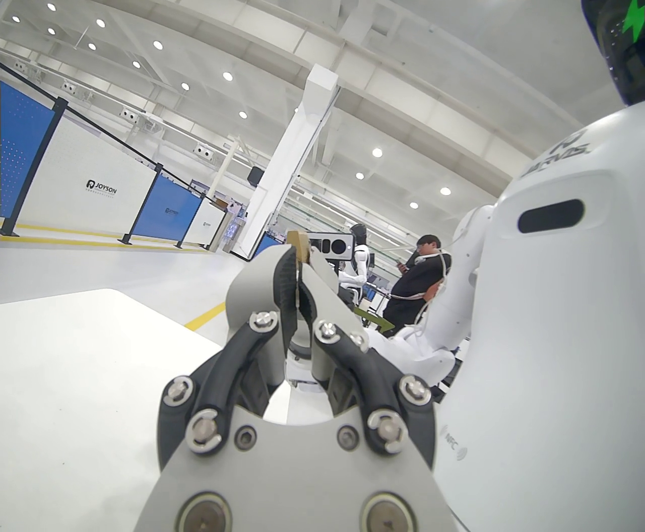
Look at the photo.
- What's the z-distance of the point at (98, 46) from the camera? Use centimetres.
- 676.0 cm
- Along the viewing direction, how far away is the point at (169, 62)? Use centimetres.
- 660.0 cm
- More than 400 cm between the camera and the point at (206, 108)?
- yes
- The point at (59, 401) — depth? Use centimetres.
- 31.4 cm
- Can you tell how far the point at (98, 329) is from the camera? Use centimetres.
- 49.8 cm
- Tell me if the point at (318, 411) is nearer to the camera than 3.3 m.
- yes
